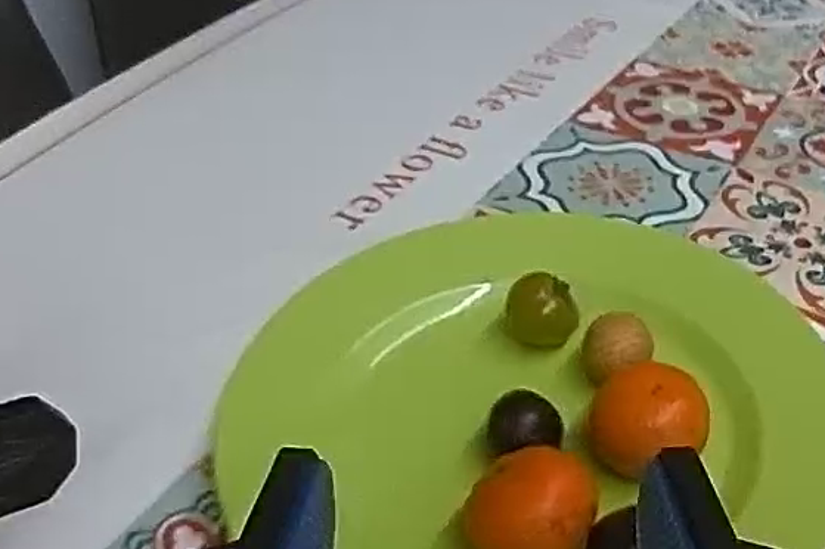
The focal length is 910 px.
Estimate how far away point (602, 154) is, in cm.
47.3
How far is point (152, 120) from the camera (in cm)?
52.8
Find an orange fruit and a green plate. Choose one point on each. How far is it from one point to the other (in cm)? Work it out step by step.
Orange fruit: pixel (648, 411), depth ≈ 28.0 cm
Green plate: pixel (385, 365), depth ≈ 34.3 cm
Difference in the image plane ≈ 8.9 cm
Depth difference = 34.3 - 28.0 = 6.3 cm
Straight-line distance = √(difference in the image plane² + depth difference²) = √(8.9² + 6.3²) = 10.9 cm
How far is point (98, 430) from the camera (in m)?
0.326
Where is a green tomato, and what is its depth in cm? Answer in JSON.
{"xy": [542, 312], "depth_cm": 33.9}
